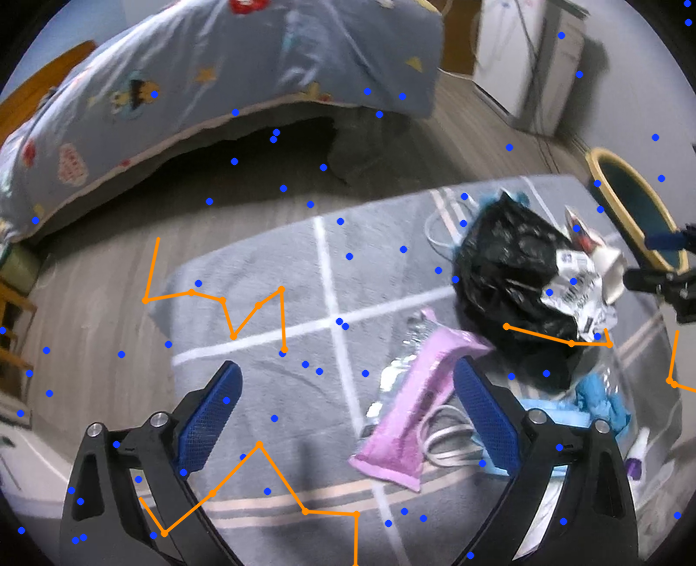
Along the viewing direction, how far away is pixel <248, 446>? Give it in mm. 151
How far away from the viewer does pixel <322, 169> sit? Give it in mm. 617
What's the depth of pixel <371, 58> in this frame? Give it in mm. 344
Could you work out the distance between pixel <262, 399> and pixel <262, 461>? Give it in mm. 45
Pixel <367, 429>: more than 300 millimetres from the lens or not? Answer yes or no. no
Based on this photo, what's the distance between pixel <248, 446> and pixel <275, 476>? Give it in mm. 28
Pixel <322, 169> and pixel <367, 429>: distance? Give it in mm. 605
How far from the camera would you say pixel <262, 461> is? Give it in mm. 146
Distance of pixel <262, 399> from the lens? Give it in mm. 167
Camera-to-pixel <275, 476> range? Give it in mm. 141
